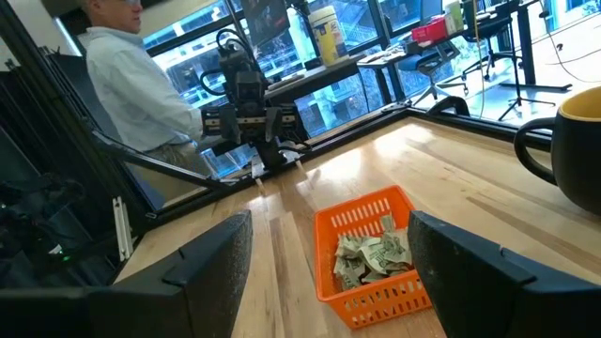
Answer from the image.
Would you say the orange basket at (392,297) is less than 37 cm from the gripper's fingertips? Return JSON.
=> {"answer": true}
